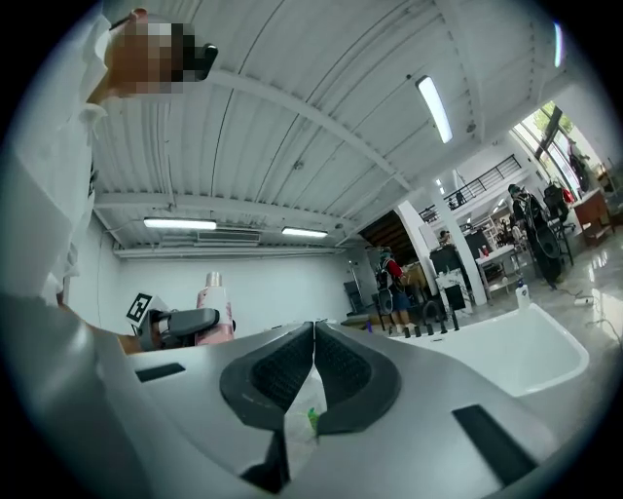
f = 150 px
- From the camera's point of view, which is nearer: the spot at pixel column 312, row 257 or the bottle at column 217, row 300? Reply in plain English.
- Of the spot at pixel column 312, row 257 and the bottle at column 217, row 300, the lower depth value goes to the bottle at column 217, row 300.
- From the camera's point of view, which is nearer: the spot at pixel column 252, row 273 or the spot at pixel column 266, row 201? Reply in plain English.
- Of the spot at pixel column 252, row 273 and the spot at pixel column 266, row 201, the lower depth value goes to the spot at pixel column 266, row 201.
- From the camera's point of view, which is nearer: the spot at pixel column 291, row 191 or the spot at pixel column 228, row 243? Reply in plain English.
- Of the spot at pixel column 291, row 191 and the spot at pixel column 228, row 243, the lower depth value goes to the spot at pixel column 291, row 191.
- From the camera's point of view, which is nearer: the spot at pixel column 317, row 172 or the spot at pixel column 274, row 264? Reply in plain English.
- Of the spot at pixel column 317, row 172 and the spot at pixel column 274, row 264, the lower depth value goes to the spot at pixel column 317, row 172.
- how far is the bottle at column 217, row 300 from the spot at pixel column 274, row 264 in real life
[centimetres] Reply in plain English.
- In the real scene, the spot at pixel column 274, row 264 and the bottle at column 217, row 300 are separated by 389 centimeters, point to point.
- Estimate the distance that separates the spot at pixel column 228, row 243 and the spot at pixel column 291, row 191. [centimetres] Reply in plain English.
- The Euclidean distance from the spot at pixel column 228, row 243 to the spot at pixel column 291, row 191 measures 176 centimeters.
